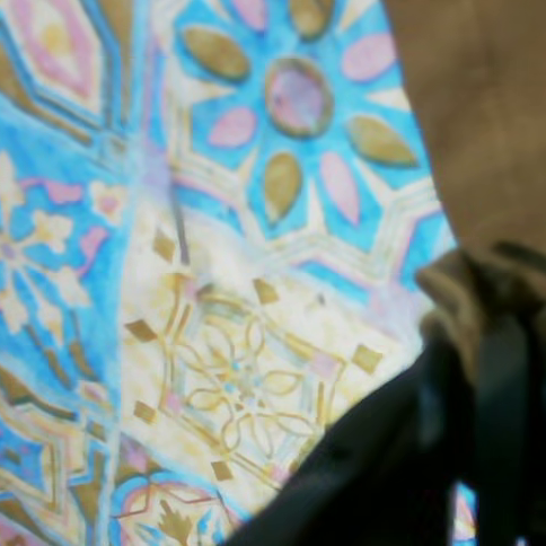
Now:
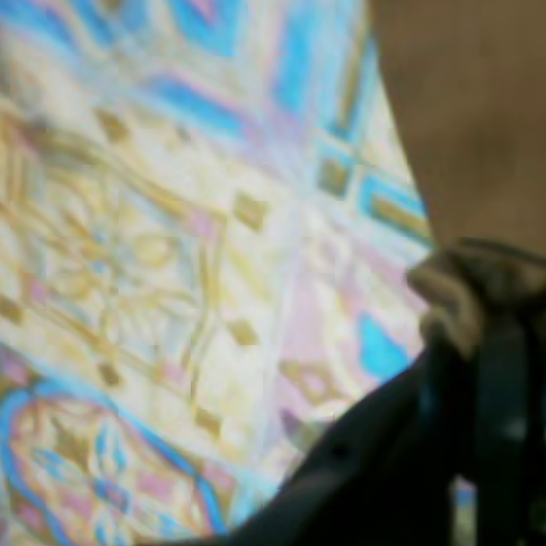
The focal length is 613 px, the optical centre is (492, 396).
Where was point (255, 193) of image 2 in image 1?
[373, 346]
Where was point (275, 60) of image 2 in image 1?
[404, 260]
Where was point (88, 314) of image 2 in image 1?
[213, 422]
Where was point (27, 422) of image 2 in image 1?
[139, 502]
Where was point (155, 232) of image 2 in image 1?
[286, 370]
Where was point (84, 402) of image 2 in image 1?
[193, 490]
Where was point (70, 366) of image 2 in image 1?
[188, 460]
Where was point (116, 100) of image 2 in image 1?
[273, 275]
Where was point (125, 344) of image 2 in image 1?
[240, 448]
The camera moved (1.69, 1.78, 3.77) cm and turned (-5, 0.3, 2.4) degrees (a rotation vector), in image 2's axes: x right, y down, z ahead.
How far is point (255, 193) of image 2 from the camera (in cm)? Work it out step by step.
Match in image 1: (373, 346)
Lens distortion: small
With the camera's turn undone = (373, 346) rotated by (5, -0.3, -2.4) degrees = (365, 297)
Parallax in x = 365 − 255 = 110 px
Pixels from centre = 365 − 492 = -127 px
Depth = (focal length × move right − pixels from centre × move ahead) ÷ parallax = (613 × 1.69 − (-127) × 3.77) ÷ 110 = (1035.97 − (-478.79)) ÷ 110 = 1514.76 ÷ 110 = 13.8 cm
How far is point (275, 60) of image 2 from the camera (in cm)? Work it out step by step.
Match in image 1: (404, 260)
Lens distortion: small
With the camera's turn undone = (404, 260) rotated by (5, -0.3, -2.4) degrees = (392, 207)
Parallax in y = 207 − 60 = 147 px
Pixels from centre = 207 − 396 = -189 px
Depth = (focal length × move down − pixels from centre × move ahead) ÷ parallax = (613 × 1.78 − (-189) × 3.77) ÷ 147 = (1091.14 − (-712.53)) ÷ 147 = 1803.67 ÷ 147 = 12.3 cm
